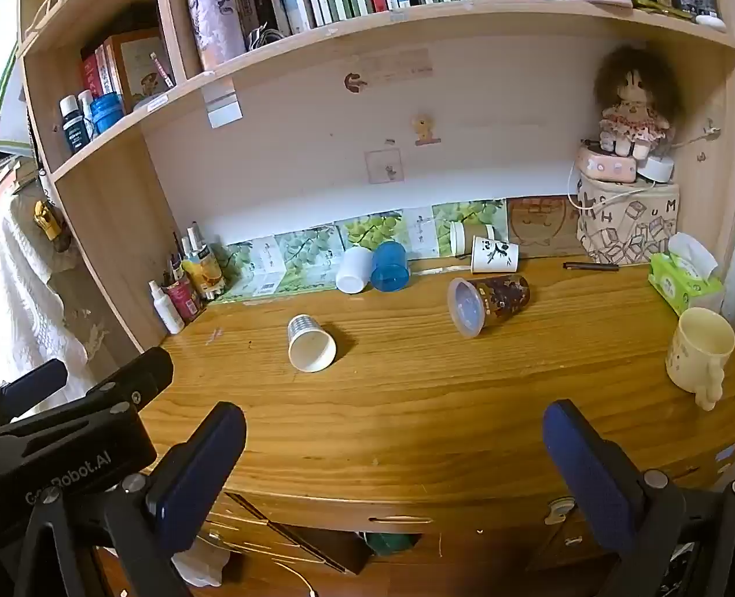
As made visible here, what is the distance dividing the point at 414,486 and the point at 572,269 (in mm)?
483

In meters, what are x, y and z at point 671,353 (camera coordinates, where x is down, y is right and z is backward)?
(0.071, 0.387, -0.333)

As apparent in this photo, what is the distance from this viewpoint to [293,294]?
0.75 meters

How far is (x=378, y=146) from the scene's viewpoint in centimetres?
64.7

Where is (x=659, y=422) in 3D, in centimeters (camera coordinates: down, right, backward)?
(15.1, 34.7, -30.4)

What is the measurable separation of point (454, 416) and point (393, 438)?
78 mm

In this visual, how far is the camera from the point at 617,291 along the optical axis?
507 millimetres

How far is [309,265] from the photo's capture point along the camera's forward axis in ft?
2.71

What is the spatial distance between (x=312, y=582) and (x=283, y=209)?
104.0 centimetres

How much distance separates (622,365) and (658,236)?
0.31m

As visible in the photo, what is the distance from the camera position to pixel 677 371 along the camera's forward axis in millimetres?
317

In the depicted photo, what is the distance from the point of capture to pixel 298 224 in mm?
771

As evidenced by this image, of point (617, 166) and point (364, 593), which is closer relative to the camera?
point (617, 166)

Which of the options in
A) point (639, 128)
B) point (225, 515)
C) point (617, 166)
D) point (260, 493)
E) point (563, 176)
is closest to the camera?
point (260, 493)

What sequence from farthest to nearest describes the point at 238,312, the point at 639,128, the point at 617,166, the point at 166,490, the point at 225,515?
the point at 238,312 > the point at 225,515 > the point at 617,166 > the point at 639,128 > the point at 166,490

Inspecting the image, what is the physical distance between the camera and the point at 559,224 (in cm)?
67.4

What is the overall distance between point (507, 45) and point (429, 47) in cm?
14.3

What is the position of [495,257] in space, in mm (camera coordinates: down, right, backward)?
(-72, 224, -600)

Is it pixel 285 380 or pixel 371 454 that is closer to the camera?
pixel 371 454

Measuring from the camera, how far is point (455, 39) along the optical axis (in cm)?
50.1

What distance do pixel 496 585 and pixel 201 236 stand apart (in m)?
1.19

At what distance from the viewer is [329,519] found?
42.3 centimetres

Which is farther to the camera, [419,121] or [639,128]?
[419,121]
